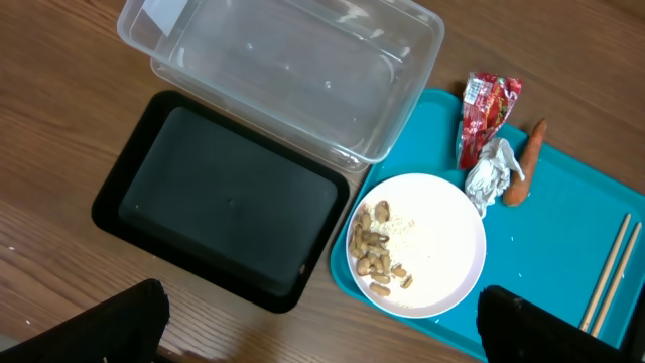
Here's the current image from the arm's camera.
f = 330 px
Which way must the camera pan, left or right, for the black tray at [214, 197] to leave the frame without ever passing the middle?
right
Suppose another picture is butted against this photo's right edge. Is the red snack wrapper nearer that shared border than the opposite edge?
yes
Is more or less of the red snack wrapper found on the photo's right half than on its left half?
more
